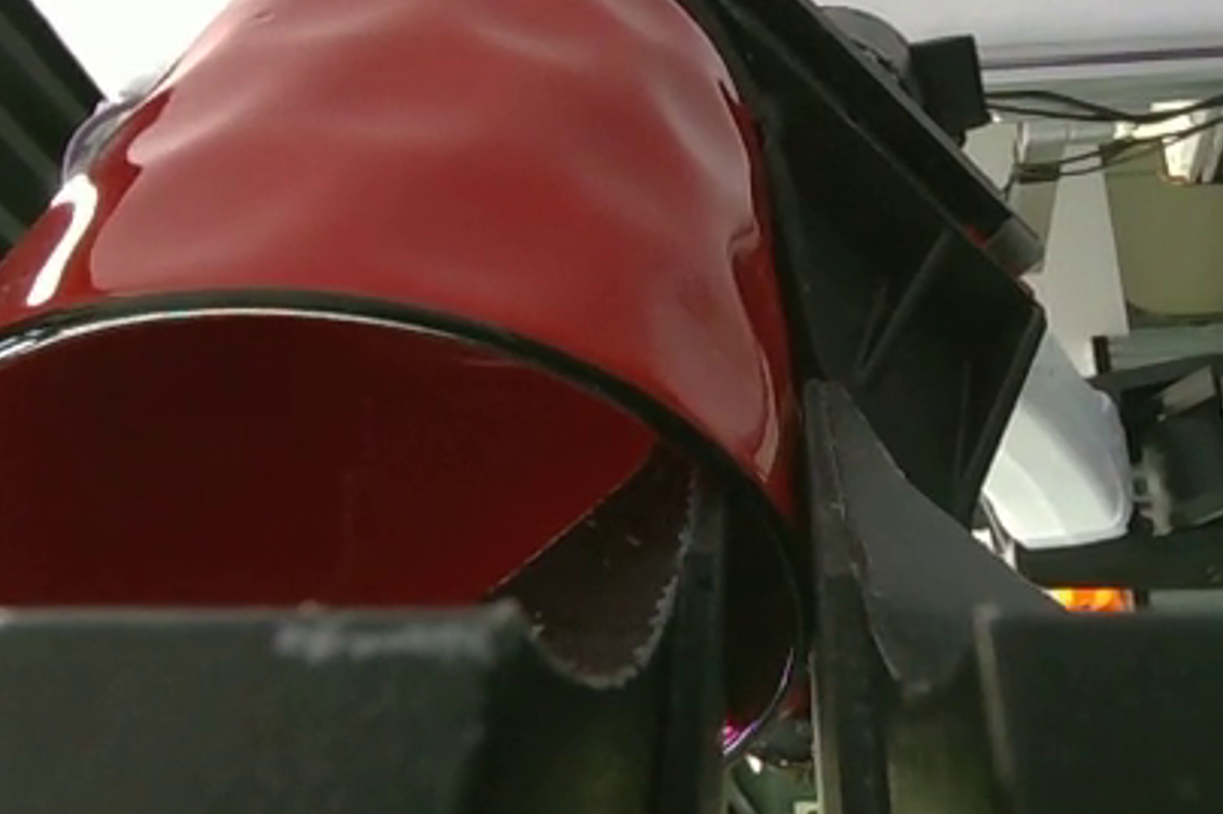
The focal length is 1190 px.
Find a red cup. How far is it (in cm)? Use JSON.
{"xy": [416, 261], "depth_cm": 10.2}
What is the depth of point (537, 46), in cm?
13.1
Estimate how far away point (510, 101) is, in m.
0.122
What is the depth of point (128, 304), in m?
0.094
